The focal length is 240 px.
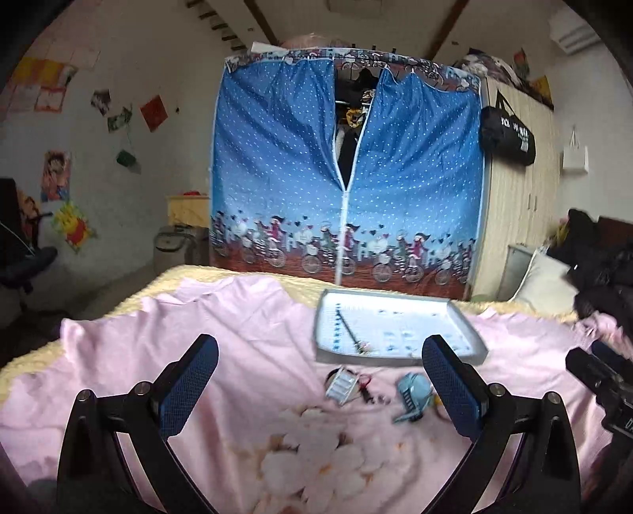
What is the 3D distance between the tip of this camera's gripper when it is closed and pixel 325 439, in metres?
0.18

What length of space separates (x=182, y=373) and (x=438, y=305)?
2.143 feet

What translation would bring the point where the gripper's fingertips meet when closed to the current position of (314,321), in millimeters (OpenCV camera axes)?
(-7, 74, 342)

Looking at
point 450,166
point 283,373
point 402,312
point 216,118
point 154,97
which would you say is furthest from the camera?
point 154,97

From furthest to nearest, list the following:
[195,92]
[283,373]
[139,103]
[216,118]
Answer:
[195,92] > [139,103] > [216,118] > [283,373]

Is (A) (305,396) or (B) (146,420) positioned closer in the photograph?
(B) (146,420)

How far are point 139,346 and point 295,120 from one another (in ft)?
3.90

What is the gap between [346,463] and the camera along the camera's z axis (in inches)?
7.17

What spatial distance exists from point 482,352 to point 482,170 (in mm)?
1123

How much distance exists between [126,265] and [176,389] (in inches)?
95.35

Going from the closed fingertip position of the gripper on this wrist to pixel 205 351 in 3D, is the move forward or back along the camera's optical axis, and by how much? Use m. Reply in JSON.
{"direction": "back", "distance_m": 0.039}

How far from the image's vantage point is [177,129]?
2085 millimetres

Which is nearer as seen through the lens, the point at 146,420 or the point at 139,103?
the point at 146,420

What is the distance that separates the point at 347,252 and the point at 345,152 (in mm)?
519

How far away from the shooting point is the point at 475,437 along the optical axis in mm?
50

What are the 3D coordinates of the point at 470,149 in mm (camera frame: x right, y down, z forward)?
(824, -634, 1011)

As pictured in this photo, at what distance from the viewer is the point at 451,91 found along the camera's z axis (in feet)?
3.18

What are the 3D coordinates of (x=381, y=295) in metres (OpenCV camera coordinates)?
(0.167, 0.075, 0.620)

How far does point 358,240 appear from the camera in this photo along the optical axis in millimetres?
1195

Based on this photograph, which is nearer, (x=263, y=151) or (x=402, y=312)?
(x=402, y=312)

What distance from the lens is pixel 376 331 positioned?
50.2 centimetres

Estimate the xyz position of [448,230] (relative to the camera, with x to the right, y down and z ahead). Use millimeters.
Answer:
(680, -186, 1127)

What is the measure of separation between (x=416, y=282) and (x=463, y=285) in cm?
33.1

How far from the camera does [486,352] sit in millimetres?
374

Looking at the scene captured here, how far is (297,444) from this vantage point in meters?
0.20

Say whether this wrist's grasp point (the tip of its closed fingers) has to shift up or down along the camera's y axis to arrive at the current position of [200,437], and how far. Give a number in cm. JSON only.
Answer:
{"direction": "down", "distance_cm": 12.9}

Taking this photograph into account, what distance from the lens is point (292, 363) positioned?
1.213 feet
